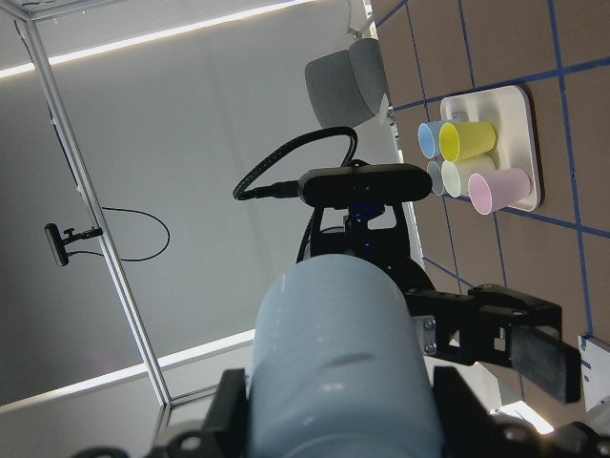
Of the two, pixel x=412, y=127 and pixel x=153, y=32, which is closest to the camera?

pixel x=412, y=127

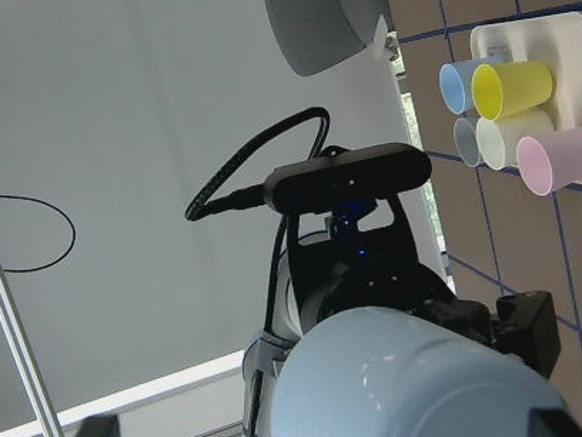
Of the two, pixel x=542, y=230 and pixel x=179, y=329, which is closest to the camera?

pixel x=542, y=230

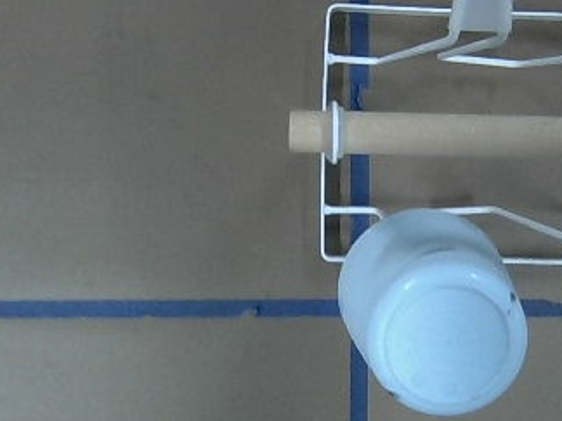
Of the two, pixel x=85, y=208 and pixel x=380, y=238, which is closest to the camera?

pixel x=380, y=238

